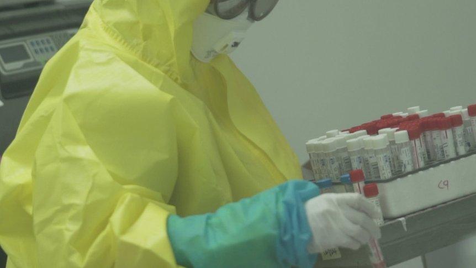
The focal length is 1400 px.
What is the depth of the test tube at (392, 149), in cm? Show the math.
Opposite edges: (391, 128), (394, 175)
Real span ≈ 5.5 cm
Apparent span = √((394 - 391)² + (175 - 128)²) = 47 px
Distance = focal length × real span / apparent span = 1400 × 5.5 / 47 = 163.8 cm
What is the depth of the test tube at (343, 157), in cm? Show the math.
Opposite edges: (339, 135), (346, 174)
Real span ≈ 4.8 cm
Apparent span = √((346 - 339)² + (174 - 135)²) = 40 px
Distance = focal length × real span / apparent span = 1400 × 4.8 / 40 = 168.0 cm
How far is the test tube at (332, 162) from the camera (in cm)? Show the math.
Opposite edges: (327, 138), (334, 182)
Real span ≈ 5.3 cm
Apparent span = √((334 - 327)² + (182 - 138)²) = 45 px
Distance = focal length × real span / apparent span = 1400 × 5.3 / 45 = 164.9 cm
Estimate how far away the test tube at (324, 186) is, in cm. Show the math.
Opposite edges: (315, 183), (332, 183)
Real span ≈ 2.1 cm
Apparent span = 332 - 315 = 17 px
Distance = focal length × real span / apparent span = 1400 × 2.1 / 17 = 172.9 cm
